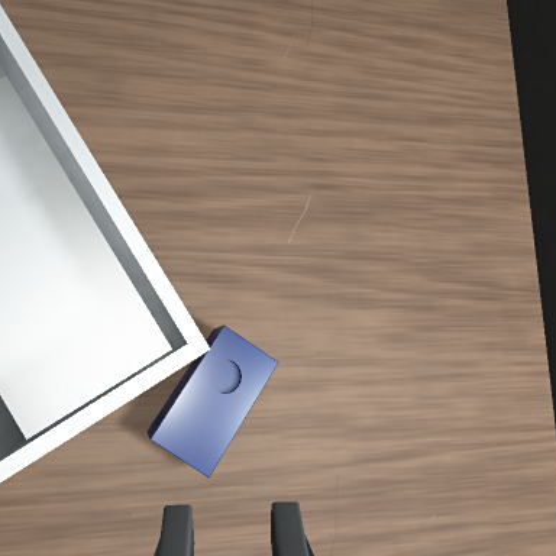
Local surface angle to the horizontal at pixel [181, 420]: 0 deg
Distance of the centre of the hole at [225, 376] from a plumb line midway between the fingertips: 4.2 centimeters
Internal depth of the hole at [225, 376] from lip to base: 0.5 centimeters
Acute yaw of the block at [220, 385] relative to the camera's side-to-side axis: 58 deg
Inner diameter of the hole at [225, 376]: 1.9 centimeters
